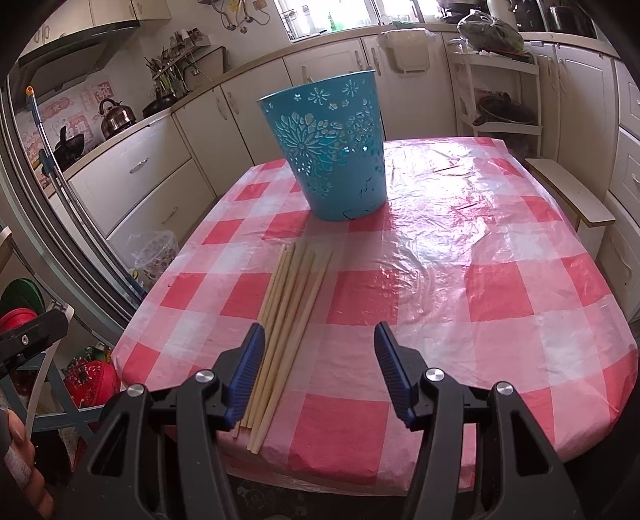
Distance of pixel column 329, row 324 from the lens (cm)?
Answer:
18.7cm
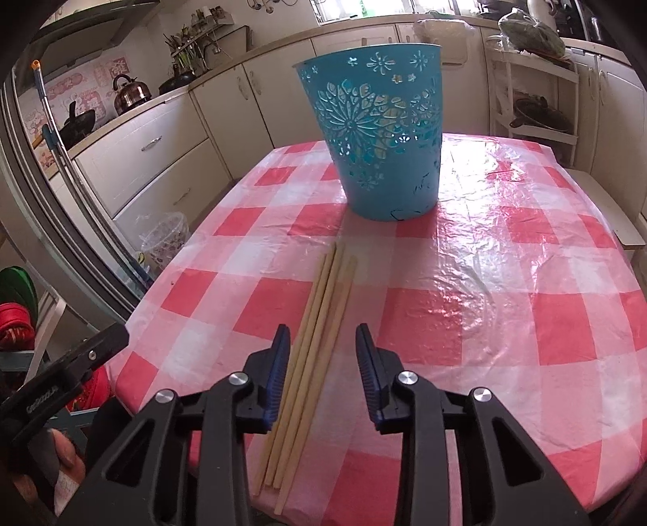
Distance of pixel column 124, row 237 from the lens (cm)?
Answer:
80.4cm
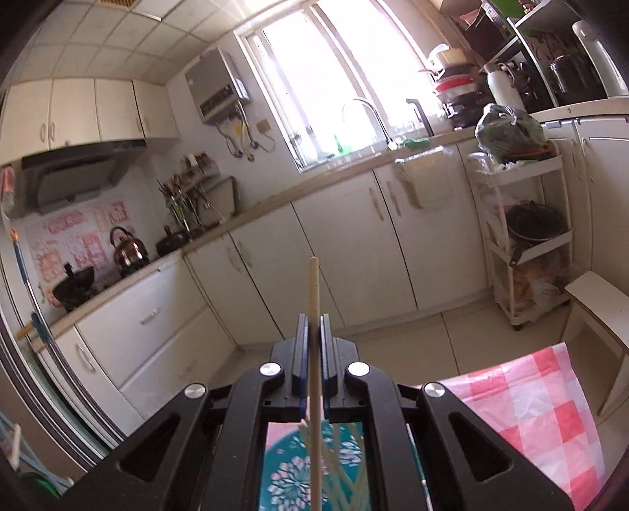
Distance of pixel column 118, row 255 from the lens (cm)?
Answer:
110.2cm
